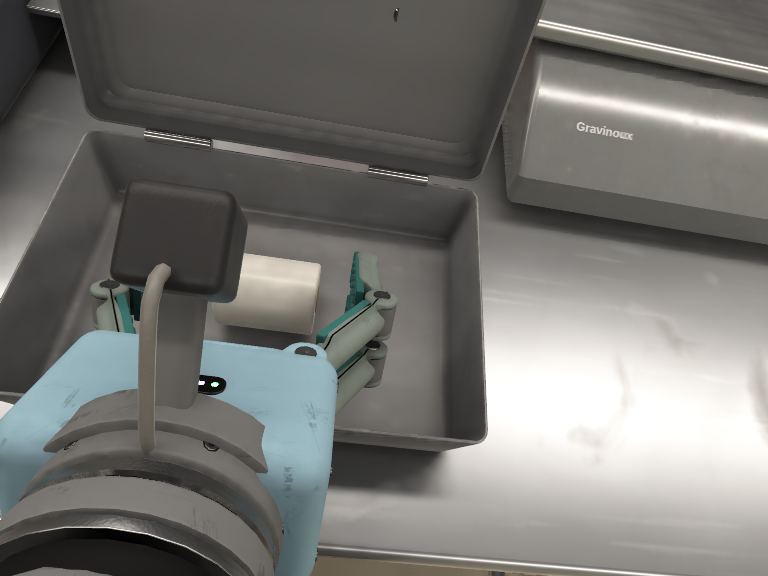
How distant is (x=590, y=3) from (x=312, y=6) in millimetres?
224

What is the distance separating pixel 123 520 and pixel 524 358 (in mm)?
284

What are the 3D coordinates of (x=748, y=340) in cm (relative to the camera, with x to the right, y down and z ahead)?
(27.6, 4.0, 37.9)

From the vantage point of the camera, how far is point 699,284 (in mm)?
398

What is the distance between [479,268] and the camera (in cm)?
30.5

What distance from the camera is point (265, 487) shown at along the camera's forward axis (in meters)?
0.124

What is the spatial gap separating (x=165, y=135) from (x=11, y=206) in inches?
4.76

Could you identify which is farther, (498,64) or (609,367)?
(609,367)

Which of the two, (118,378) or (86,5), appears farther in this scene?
(86,5)

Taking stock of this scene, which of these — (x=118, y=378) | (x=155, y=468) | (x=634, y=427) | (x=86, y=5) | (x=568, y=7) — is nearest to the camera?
(x=155, y=468)

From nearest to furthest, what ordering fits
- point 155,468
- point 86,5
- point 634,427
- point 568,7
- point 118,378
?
1. point 155,468
2. point 118,378
3. point 86,5
4. point 634,427
5. point 568,7

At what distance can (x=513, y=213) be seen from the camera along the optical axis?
1.320ft

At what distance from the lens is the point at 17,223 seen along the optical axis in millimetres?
327

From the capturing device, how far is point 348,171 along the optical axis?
32.6 cm

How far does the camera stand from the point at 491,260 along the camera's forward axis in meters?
0.376

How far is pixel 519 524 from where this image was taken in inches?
11.29

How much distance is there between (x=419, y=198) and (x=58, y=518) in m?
0.281

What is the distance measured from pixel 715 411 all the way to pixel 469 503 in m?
0.191

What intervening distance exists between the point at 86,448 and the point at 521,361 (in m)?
0.277

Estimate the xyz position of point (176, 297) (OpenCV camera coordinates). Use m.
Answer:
(-0.049, 0.002, 0.117)

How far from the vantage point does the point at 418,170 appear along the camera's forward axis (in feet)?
1.080

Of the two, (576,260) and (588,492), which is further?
(576,260)

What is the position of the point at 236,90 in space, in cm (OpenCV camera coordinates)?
(-9.4, -12.6, 31.9)
